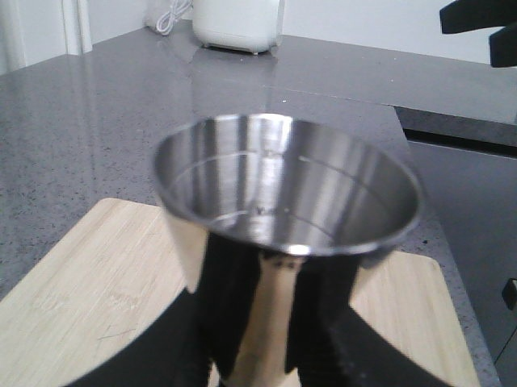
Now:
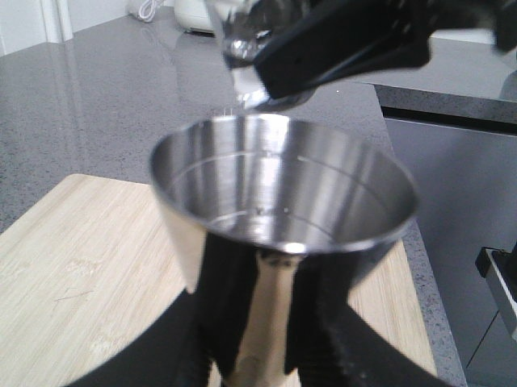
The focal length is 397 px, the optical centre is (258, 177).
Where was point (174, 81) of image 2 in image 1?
[196, 98]
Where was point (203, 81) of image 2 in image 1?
[224, 98]
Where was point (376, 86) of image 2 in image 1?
[396, 108]
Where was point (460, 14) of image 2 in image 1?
moved
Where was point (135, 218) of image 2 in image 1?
[171, 248]
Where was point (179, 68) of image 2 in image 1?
[199, 85]
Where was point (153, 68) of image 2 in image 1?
[173, 83]
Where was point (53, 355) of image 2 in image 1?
out of view
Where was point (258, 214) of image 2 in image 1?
moved
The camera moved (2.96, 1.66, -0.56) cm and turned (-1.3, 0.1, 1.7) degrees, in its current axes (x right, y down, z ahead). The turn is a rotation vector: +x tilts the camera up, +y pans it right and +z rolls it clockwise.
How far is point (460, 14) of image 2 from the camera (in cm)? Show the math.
Same point in image 1: it moved, so can't triangulate
Estimated depth ≈ 15.2 cm
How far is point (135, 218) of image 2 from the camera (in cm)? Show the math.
Same point in image 1: (171, 248)
Lens distortion: small
Corrected for the turn = (171, 248) rotated by (1.3, -0.1, -1.7) degrees = (173, 241)
Shift in x = 173 - 135 = 38 px
Pixels from centre = 173 - 258 = -85 px
Depth = (focal length × move right - pixels from centre × move ahead) / shift = (397 × 2.96 - (-85) × (-0.56)) / 38 = (1175.12 - 47.6) / 38 = 1127.52 / 38 = 29.7 cm
